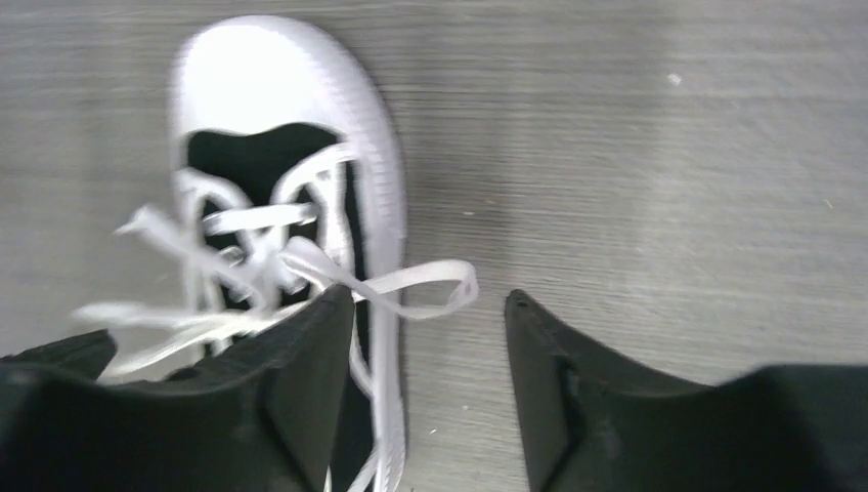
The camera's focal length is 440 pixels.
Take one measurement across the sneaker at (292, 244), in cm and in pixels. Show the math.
Real span ≈ 13.5 cm
Edge pixels: (176, 196), (452, 311)
Apparent span = √((452 - 176)² + (311 - 196)²) = 299 px
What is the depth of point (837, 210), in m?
0.182
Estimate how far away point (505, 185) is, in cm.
20.5
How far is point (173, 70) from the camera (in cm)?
22.4
